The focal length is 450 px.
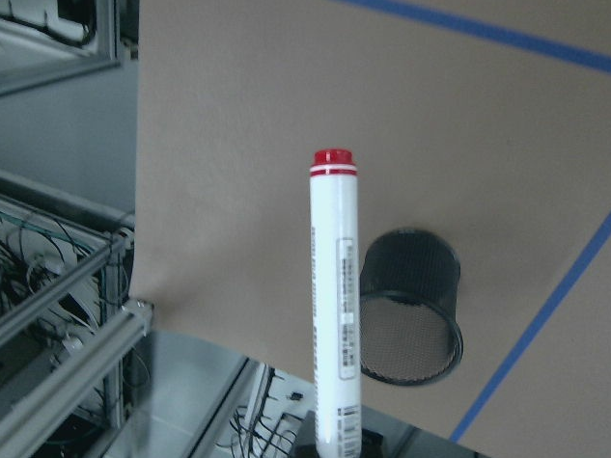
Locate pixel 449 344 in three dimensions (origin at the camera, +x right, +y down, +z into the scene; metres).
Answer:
(0.104, 0.084, 0.324)

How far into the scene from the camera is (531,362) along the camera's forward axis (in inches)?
16.44

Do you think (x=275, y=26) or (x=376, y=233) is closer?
(x=275, y=26)

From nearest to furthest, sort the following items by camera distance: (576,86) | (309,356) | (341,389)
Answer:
(341,389) < (576,86) < (309,356)

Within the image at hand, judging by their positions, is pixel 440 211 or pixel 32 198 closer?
pixel 440 211

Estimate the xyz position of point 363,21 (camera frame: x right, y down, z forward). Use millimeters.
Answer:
(42, -149, 323)

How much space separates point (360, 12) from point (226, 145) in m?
0.16

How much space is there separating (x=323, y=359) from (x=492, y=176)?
0.879 feet

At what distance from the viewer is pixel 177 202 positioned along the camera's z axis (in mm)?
461

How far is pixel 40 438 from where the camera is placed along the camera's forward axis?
0.41 metres

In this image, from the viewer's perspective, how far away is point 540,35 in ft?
0.96

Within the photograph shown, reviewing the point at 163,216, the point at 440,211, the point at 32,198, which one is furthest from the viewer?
the point at 32,198

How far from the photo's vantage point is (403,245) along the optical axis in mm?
371

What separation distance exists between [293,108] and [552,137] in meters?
0.20

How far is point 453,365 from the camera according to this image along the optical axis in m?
0.31

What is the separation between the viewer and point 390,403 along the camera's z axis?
50.2 cm

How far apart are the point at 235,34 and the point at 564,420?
471 mm

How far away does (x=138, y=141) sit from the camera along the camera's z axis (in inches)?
17.21

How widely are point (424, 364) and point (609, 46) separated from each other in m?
0.25

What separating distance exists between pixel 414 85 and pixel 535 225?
0.481 ft

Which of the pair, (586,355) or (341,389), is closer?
(341,389)

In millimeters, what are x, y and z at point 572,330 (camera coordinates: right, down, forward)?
(233, 88, 388)

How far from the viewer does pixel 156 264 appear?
1.688 feet
